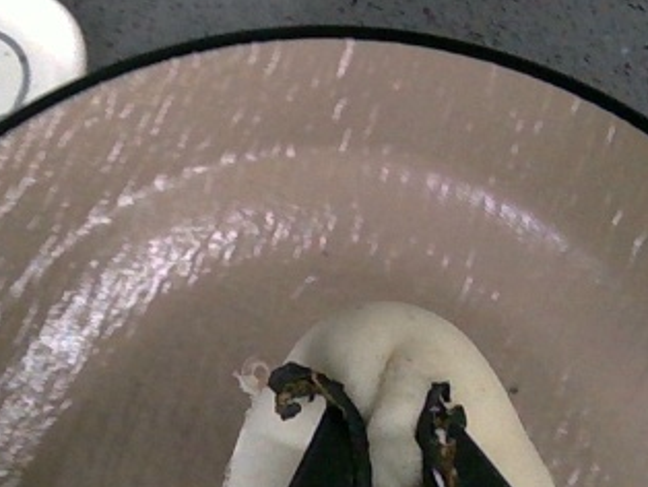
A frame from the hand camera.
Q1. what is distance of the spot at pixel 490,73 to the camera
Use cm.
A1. 19.7 centimetres

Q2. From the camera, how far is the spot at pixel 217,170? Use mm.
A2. 200 millimetres

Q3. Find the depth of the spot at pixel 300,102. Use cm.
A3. 20.0 centimetres

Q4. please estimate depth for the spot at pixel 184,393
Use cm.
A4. 18.7 centimetres

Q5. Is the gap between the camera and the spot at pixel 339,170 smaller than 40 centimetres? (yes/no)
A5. yes

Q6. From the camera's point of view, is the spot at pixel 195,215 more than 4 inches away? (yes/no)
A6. yes

